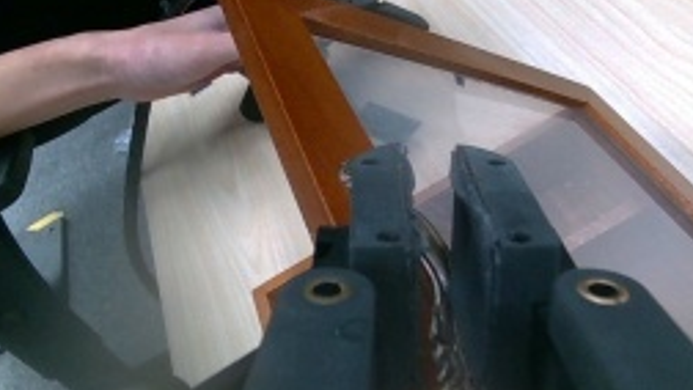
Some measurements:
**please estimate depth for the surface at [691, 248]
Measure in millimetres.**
~253 mm

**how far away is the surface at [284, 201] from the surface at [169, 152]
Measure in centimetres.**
~14.2 cm

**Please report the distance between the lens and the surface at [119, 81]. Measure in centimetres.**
~39.5 cm

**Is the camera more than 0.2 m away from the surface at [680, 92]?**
Yes

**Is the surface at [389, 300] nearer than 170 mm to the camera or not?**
Yes

